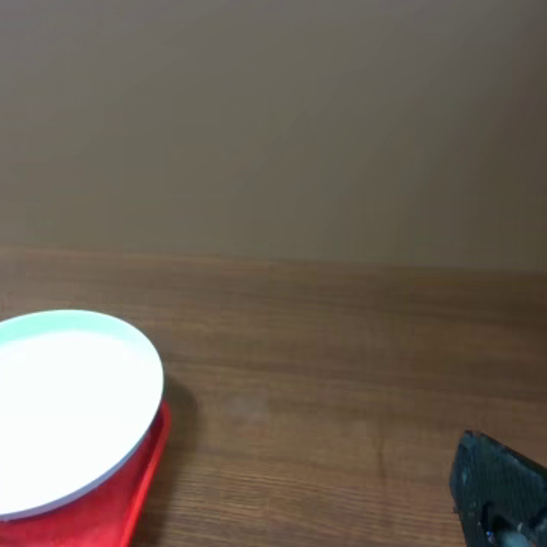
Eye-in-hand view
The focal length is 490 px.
Input: Determine the left-right offset of the plate located at x=46, y=382 from the fingertips.
[A] left by 136 mm
[B] right by 136 mm
Output: [A] left by 136 mm
Input: How far forward of the tool tip is the plate located at x=46, y=382, along the tool axis?
[A] 244 mm
[B] 478 mm
Output: [A] 244 mm
